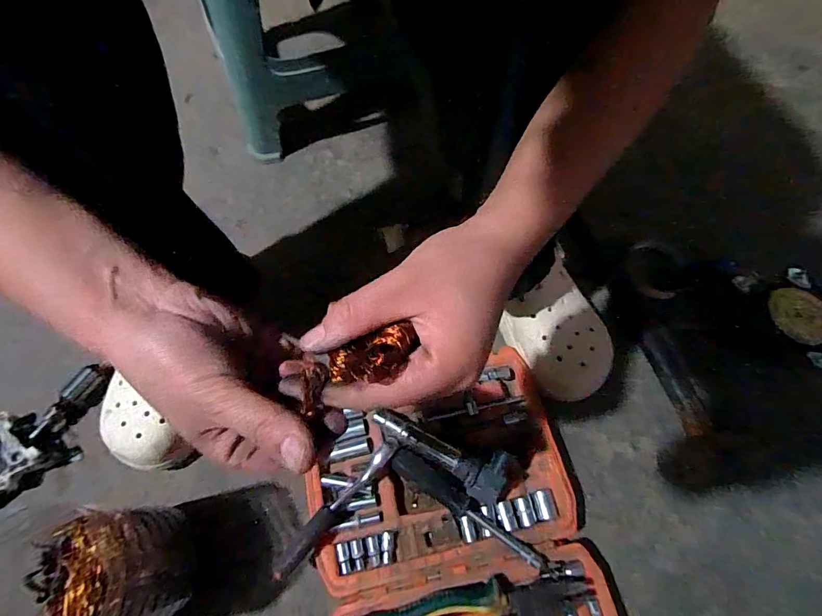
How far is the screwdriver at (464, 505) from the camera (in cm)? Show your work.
Opposite edges: (393, 456), (562, 571)
True size parallel to the image plane: about 19.1 cm
Apparent size = sqrt((562 - 393)^2 + (571 - 456)^2) = 204 px
Focal length: about 420 px
Distance = focal length * true size / apparent size = 420 * 19.1 / 204 = 39.3 cm
